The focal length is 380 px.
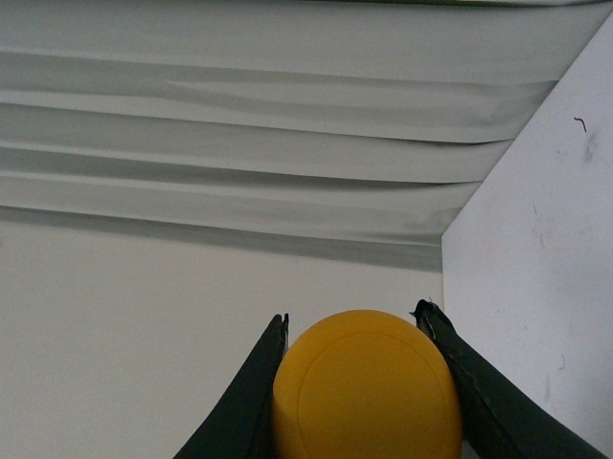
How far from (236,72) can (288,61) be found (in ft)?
0.236

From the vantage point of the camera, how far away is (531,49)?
0.431 meters

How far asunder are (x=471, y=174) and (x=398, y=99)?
0.246 metres

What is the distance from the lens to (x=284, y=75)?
1.542 feet

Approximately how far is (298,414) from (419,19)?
431 millimetres

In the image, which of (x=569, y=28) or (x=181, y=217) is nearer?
(x=569, y=28)

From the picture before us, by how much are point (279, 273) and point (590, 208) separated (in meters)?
0.619

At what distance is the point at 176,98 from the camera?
515 millimetres

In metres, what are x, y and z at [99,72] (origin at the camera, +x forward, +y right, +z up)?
(0.483, -0.266, 0.208)

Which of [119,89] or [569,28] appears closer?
[569,28]

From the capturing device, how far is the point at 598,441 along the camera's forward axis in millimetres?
378

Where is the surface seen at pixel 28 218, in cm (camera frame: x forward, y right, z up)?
(95.6, -70.6, 4.0)

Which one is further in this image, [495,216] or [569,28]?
[495,216]

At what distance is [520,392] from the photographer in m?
0.068

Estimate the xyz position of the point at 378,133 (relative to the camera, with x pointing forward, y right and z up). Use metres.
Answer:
(0.565, 0.106, 0.150)

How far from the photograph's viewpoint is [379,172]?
0.659 meters

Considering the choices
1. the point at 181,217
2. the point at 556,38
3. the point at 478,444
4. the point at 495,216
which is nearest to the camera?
the point at 478,444

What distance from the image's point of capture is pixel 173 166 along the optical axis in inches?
26.48

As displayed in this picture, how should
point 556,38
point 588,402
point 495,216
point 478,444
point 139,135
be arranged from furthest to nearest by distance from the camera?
point 495,216 > point 139,135 > point 556,38 > point 588,402 > point 478,444

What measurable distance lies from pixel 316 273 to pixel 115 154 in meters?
0.484

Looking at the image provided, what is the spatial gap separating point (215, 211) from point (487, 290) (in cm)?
56.4

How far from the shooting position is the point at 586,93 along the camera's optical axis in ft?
1.414

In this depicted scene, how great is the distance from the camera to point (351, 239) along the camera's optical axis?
2.990 ft
